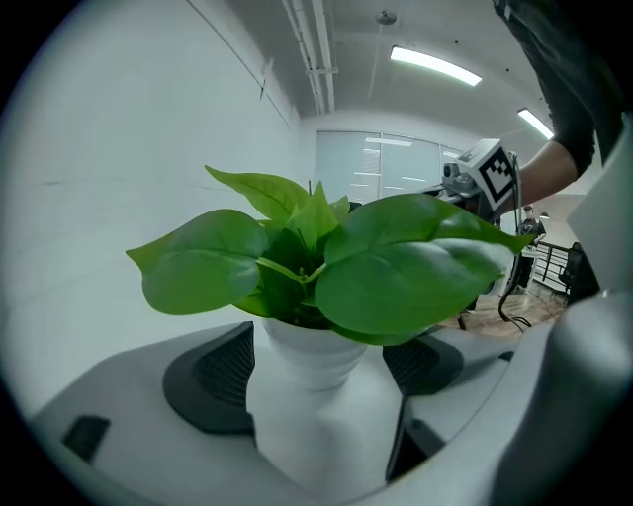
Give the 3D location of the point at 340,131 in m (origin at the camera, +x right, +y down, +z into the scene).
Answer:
(0.344, -1.892, 1.953)

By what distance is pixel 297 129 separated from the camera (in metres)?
1.843

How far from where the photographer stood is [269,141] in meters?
1.240

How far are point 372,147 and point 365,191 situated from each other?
711 mm

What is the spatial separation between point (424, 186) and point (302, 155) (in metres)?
2.019

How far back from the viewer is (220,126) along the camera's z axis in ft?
2.140

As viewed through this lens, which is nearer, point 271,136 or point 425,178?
point 271,136

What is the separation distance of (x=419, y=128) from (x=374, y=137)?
84.0 centimetres

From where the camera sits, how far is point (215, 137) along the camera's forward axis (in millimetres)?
648

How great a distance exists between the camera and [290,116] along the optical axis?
1.539m

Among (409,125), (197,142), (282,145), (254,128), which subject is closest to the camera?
(197,142)

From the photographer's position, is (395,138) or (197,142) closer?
(197,142)

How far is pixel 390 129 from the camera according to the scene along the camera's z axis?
1838 millimetres

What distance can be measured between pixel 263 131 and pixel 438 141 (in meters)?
2.702

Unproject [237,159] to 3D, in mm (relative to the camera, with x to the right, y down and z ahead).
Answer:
(-578, -669, 895)

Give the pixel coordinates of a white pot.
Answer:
(308, 361)

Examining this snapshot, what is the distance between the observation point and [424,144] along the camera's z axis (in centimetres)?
182.2

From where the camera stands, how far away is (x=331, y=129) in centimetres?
194.4
